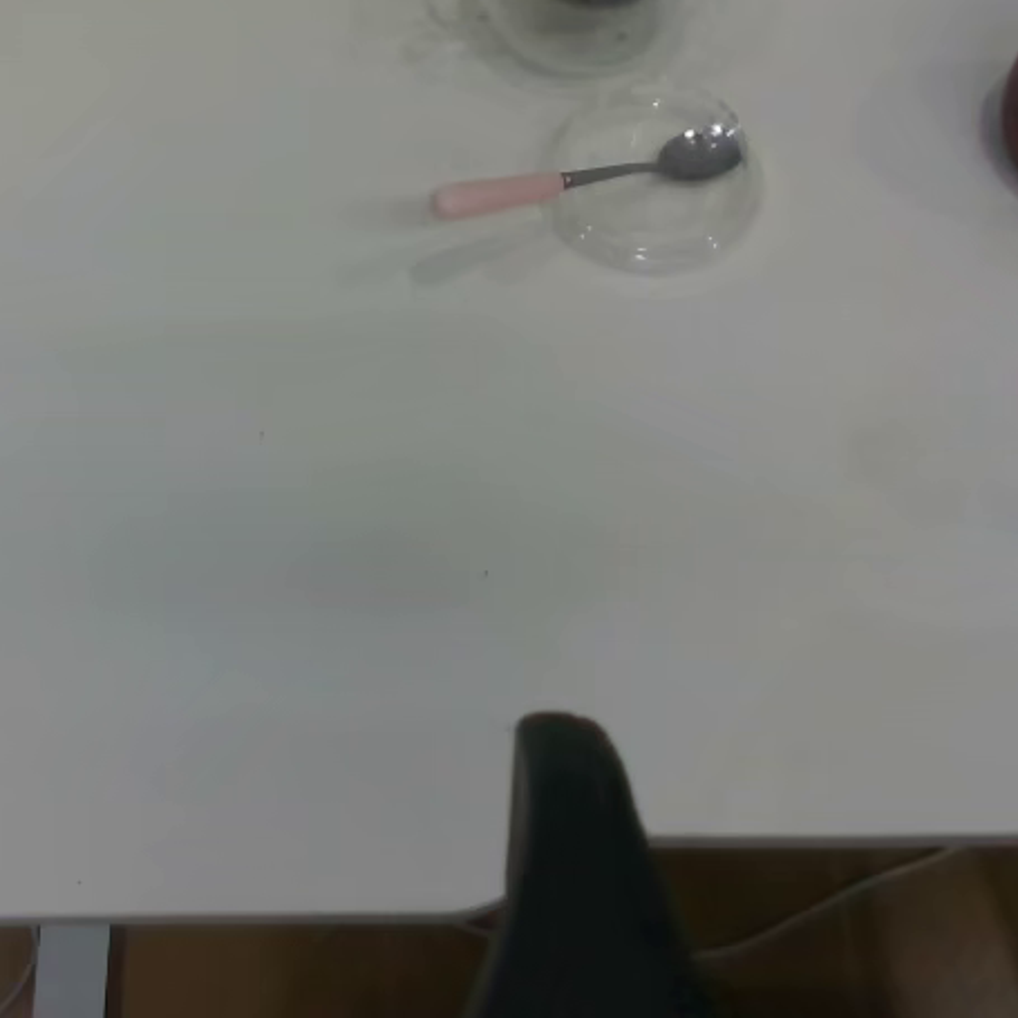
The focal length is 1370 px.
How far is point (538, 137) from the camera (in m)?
0.580
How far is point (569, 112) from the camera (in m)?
0.585
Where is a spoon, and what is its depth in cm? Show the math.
Pixel: (502, 195)
Edges: (436, 215), (742, 145)
Apparent size = sqrt((742 - 436)^2 + (215 - 145)^2) = 314 px
Actual size ≈ 13.1 cm
Distance from the camera = focal length * actual size / apparent size = 1370 * 13.1 / 314 = 57.2 cm
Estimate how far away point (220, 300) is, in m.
0.549
